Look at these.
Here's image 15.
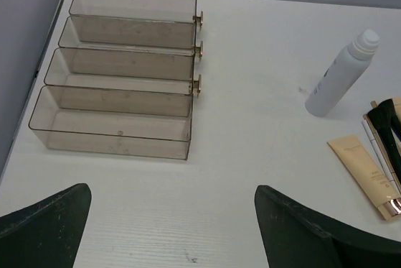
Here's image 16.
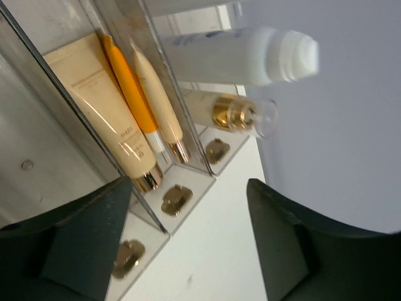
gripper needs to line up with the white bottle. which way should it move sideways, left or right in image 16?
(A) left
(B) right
(B) right

